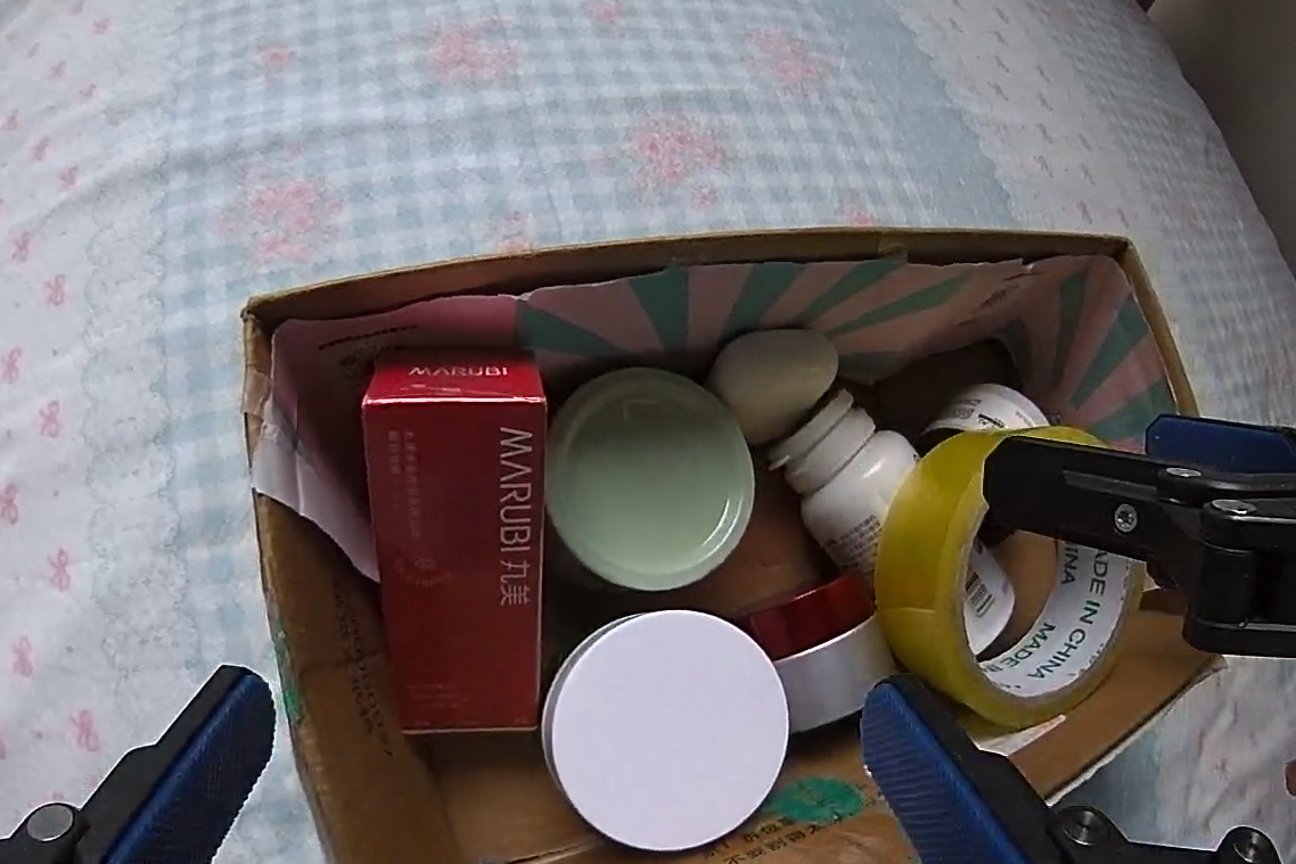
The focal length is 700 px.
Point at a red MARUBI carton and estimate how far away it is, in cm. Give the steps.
Position in the image: (458, 556)
Edge pixels: (375, 545), (542, 539)
Size in the image = sqrt((542 - 375)^2 + (545 - 539)^2) = 167 px
Actual size ≈ 4.1 cm
Depth = focal length * actual size / size in the image = 700 * 4.1 / 167 = 17.2 cm
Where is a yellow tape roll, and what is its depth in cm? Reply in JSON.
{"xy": [1005, 578], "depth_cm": 22.4}
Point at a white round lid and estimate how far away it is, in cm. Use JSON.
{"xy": [669, 743], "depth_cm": 17.9}
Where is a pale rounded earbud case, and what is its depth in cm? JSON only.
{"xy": [773, 373], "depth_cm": 22.0}
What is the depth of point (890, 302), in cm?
21.1
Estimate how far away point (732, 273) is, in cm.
18.2
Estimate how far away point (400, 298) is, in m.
0.159
